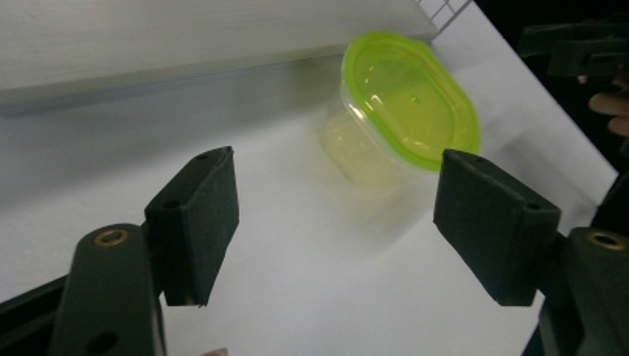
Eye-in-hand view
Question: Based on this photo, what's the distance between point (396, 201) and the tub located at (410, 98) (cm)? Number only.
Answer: 7.6

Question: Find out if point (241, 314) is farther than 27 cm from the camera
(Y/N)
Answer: N

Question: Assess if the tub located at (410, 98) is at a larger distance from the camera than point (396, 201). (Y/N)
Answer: N

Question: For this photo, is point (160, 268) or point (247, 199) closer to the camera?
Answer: point (160, 268)

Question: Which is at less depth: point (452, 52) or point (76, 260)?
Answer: point (76, 260)

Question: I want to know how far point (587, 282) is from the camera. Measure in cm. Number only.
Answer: 6.0

